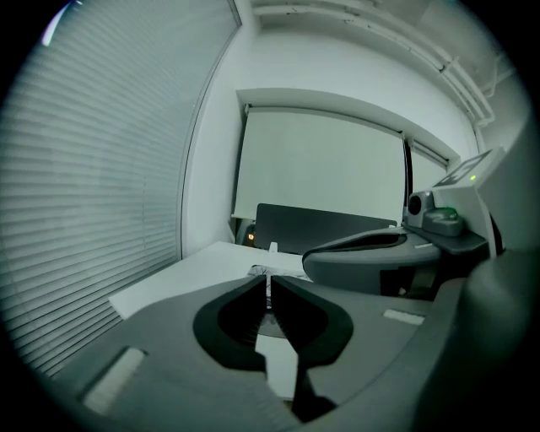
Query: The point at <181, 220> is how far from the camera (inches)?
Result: ~18.6 in
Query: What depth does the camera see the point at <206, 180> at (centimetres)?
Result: ~59.5 cm
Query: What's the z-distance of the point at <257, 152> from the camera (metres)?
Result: ~0.822 m
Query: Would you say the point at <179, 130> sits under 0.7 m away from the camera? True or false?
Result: true
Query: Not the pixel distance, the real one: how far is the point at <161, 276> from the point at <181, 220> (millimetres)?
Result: ~235 mm
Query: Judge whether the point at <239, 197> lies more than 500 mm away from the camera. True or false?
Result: true
